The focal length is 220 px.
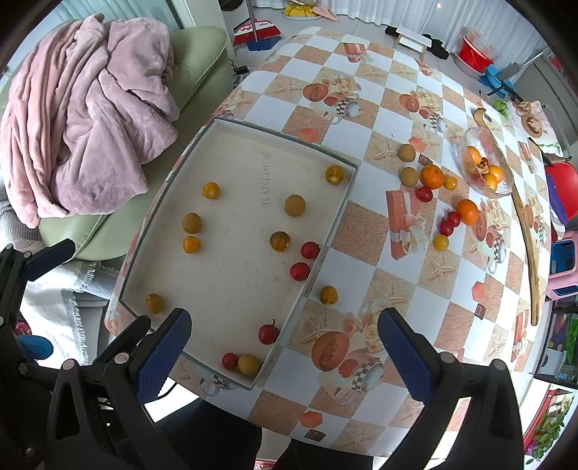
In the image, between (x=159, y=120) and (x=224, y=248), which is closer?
(x=224, y=248)

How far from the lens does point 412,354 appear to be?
0.237ft

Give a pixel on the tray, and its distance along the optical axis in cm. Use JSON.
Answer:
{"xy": [280, 138], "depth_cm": 26.0}

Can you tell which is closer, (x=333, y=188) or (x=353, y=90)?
(x=333, y=188)

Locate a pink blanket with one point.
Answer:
(90, 108)

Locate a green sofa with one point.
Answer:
(202, 61)

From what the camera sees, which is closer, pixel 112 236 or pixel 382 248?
pixel 382 248

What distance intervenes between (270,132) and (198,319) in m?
0.255

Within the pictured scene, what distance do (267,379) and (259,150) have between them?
302 mm

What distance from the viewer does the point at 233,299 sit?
25.8 cm

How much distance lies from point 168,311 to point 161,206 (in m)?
0.140

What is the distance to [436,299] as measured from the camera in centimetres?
24.1

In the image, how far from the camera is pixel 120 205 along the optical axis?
1.605ft

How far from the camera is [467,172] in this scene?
0.816 feet

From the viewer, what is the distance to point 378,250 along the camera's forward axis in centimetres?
26.0

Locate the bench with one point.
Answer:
(413, 41)

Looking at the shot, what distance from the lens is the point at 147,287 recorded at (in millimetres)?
268

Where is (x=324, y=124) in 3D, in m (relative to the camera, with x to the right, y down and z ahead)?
(0.063, -0.186, 0.297)

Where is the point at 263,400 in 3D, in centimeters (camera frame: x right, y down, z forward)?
(-2.6, 19.9, 23.8)

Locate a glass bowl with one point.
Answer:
(473, 135)

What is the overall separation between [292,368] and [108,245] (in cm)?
71.7

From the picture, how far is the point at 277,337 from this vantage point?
0.233 meters
